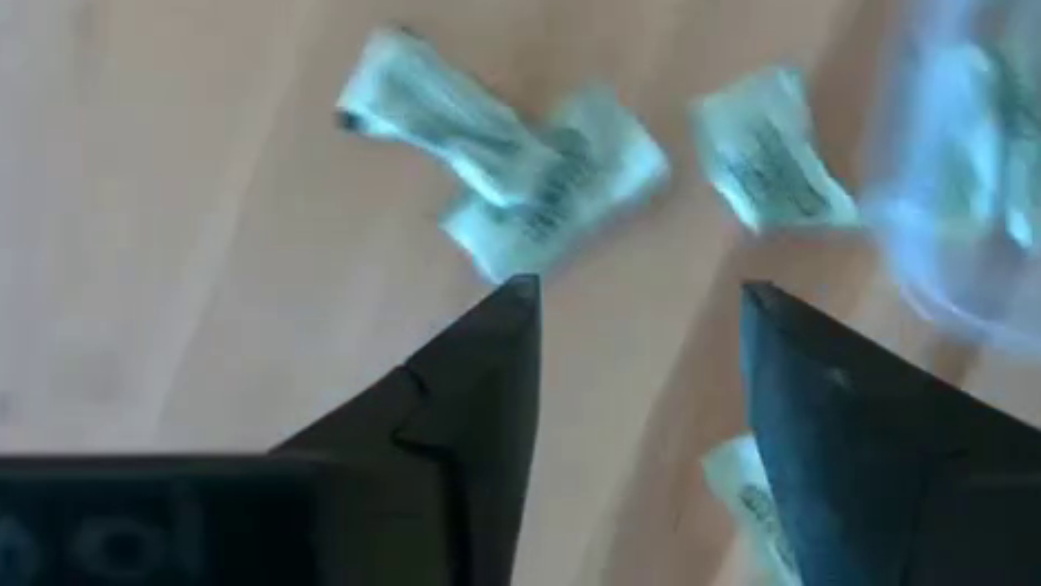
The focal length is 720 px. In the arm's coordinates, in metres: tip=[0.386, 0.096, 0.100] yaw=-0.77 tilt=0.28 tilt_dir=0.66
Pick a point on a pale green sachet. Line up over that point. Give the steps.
Pale green sachet: pixel (607, 174)
Spot straight below the gripper: (607, 233)
Offset right in the image ≈ 0.000 m
Offset up in the image ≈ 0.018 m
Image right, in the arm's axes = (cos(yaw), sin(yaw)) = (cos(-0.77), sin(-0.77)) = (0.718, -0.696)
Image up, in the arm's axes = (-sin(yaw), cos(yaw)) = (0.696, 0.718)
Move = offset right × image right + offset up × image up = 0.000 × (0.718, -0.696) + 0.018 × (0.696, 0.718) = (0.013, 0.013) m
Target = tip + move = (0.386, 0.096) + (0.013, 0.013) = (0.399, 0.109) m
Distance to move = √(0.013² + 0.013²) = 0.018 m
Lined up to begin with (within 0.02 m)? 0.018 < 0.02, so yes
